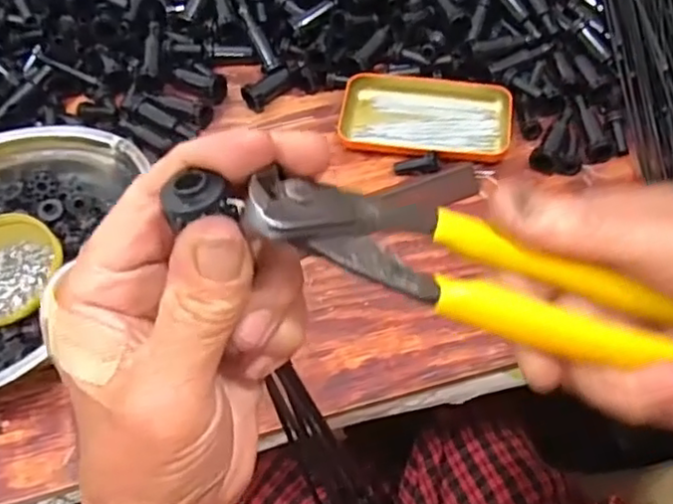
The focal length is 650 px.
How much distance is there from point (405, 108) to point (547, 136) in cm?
13.0

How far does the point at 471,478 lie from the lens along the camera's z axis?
62.1 centimetres

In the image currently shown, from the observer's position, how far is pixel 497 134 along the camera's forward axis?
54.7cm

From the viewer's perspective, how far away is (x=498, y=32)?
0.605 metres

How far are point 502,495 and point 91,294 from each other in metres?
0.505

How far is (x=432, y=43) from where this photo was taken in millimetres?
576

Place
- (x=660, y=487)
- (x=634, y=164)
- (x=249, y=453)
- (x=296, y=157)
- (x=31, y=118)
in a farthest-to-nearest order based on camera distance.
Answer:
1. (x=660, y=487)
2. (x=31, y=118)
3. (x=634, y=164)
4. (x=249, y=453)
5. (x=296, y=157)

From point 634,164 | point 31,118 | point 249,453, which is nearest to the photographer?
point 249,453

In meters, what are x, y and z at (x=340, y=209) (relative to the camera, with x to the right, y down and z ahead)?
(0.002, -0.013, 0.193)

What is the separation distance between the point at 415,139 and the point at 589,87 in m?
0.163

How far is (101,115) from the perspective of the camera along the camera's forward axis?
0.585m

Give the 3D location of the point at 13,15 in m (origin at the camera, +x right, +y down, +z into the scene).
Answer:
(-0.280, -0.207, 0.589)

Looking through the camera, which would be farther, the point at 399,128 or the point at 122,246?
the point at 399,128

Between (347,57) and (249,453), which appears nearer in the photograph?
(249,453)

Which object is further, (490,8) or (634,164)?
(490,8)

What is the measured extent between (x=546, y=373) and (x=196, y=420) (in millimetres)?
105

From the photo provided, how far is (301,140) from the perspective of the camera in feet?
0.632

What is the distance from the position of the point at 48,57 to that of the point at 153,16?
0.109 meters

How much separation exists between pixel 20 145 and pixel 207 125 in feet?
0.484

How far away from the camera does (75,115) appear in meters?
0.585

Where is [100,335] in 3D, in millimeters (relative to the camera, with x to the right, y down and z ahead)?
(-71, 25, 205)

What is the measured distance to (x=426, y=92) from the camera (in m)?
0.582

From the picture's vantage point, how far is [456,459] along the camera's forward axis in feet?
2.105
